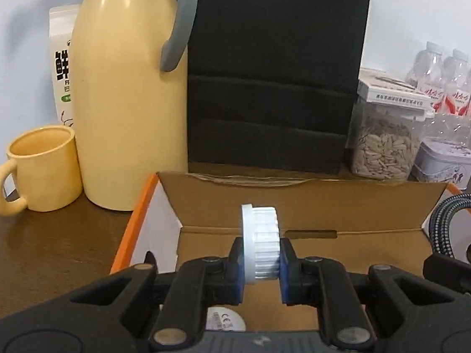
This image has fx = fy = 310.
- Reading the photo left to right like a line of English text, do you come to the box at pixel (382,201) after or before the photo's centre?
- after
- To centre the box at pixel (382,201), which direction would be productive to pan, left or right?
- right
